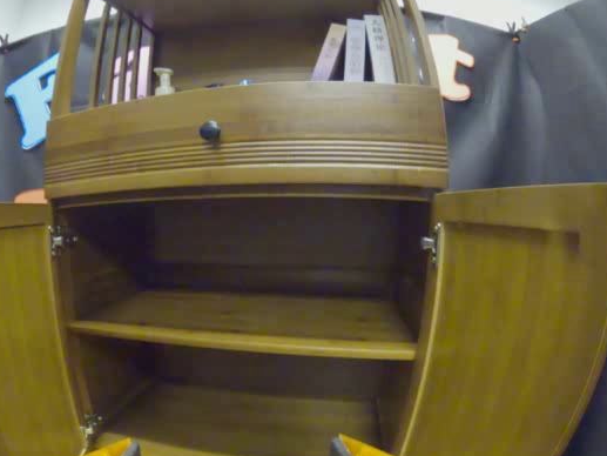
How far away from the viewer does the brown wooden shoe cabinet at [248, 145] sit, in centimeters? 46.5 cm
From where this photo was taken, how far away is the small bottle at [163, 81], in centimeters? 81.7 cm
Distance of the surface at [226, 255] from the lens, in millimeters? 890 mm
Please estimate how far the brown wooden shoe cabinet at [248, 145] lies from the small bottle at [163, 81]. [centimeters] 52.7 cm
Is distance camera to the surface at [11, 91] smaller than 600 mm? no
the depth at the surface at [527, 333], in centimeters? 24.1 cm
